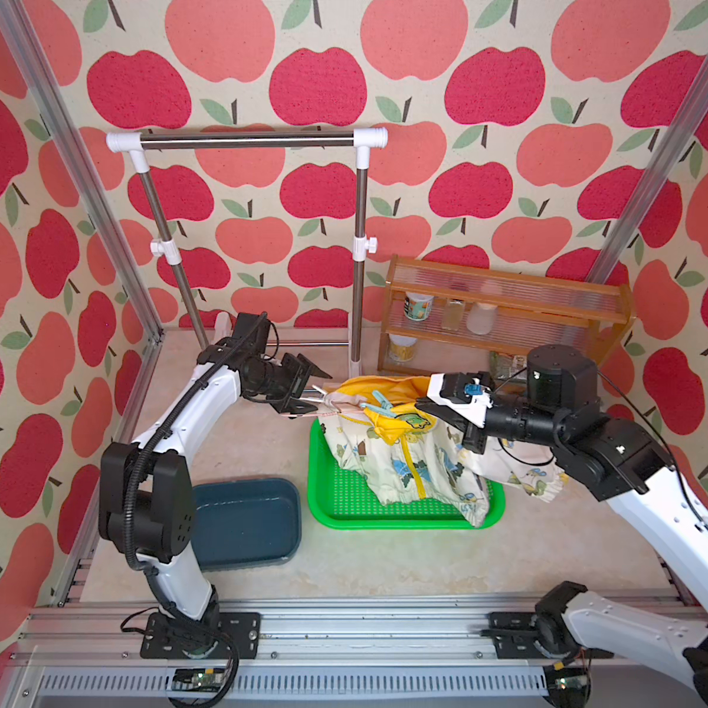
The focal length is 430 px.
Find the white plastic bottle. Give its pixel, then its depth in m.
(481, 317), 1.008 m
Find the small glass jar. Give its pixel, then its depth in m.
(454, 307), 0.970 m
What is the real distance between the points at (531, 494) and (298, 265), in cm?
75.4
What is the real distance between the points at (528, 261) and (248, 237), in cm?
71.2
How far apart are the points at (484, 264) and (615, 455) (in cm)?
76.2
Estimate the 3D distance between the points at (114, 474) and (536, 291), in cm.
86.2
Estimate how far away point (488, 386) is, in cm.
58.2
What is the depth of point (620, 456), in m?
0.45
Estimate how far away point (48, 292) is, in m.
0.81
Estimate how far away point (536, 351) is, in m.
0.51
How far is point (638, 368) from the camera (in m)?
0.98
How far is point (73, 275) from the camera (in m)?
0.90
